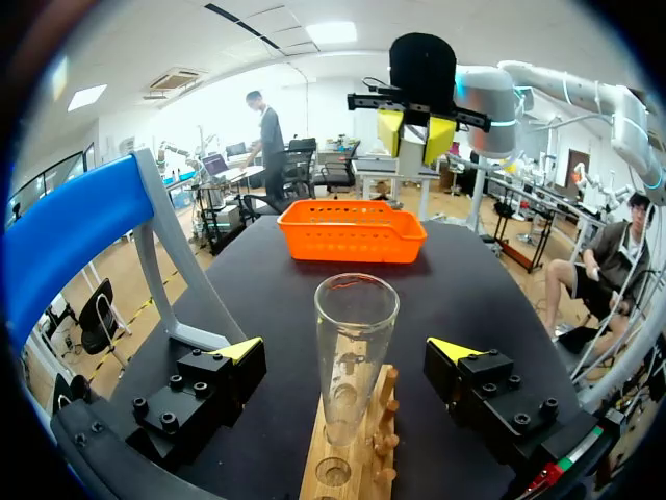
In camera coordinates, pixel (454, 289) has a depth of 38 cm.
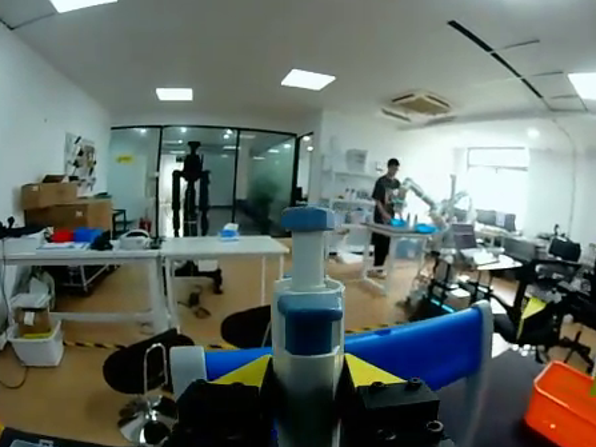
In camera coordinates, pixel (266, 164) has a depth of 585 cm.
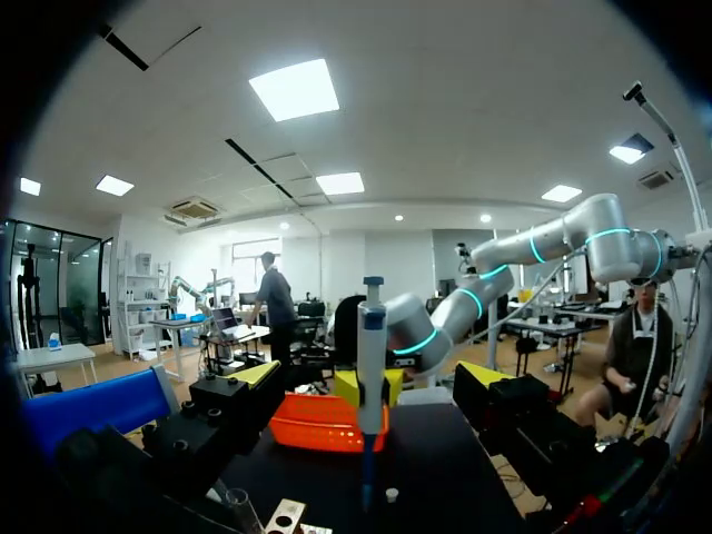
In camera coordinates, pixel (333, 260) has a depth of 532 cm.
